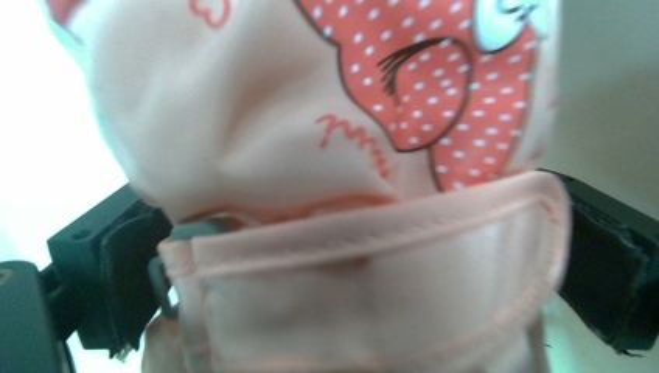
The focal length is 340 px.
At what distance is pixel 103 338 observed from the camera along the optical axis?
2.46 inches

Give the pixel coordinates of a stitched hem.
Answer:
[373, 226]

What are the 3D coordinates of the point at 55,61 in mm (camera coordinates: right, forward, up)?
(-108, 131, 49)

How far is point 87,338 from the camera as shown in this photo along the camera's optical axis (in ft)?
0.206

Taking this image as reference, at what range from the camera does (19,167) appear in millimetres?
134

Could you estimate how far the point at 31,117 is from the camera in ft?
0.434

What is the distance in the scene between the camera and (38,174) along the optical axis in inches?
5.29

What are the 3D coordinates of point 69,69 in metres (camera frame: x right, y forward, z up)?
(-0.102, 0.131, 0.046)

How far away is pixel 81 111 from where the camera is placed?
13.3 cm

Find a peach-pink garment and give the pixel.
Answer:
(327,156)

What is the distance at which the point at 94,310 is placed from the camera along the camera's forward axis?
0.201 feet

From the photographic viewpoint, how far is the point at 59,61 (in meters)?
0.131
